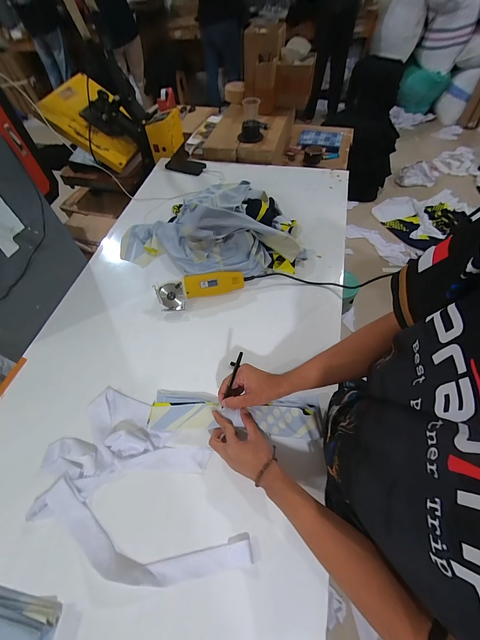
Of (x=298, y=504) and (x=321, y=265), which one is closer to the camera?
(x=298, y=504)

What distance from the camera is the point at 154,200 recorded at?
39.37 inches

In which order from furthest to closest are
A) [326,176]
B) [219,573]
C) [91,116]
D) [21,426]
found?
[91,116] → [326,176] → [21,426] → [219,573]

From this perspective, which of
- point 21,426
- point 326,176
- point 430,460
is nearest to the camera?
point 430,460

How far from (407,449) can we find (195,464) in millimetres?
391

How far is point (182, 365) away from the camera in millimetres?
635

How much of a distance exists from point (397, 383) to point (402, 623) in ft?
0.798

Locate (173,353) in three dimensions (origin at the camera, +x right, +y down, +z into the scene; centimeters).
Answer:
(-16.9, 8.7, 65.5)

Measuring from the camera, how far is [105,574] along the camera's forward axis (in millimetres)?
404

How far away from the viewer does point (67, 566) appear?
0.427 metres

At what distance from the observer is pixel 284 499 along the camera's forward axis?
404 mm

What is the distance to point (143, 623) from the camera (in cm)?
39.7

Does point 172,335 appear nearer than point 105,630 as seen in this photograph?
No

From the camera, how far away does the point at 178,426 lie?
529 millimetres

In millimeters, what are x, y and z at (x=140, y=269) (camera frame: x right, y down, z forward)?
(-314, -157, 818)

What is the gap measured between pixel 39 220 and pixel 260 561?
34.29 inches

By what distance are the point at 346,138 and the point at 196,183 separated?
80.4 centimetres

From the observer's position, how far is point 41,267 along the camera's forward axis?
2.220 feet

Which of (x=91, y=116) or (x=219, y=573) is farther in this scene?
(x=91, y=116)

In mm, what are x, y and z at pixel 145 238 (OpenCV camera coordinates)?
(-315, -265, 863)

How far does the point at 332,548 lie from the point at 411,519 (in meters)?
0.146

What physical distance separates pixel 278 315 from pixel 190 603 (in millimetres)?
591

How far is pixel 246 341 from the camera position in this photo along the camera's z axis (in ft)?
2.191
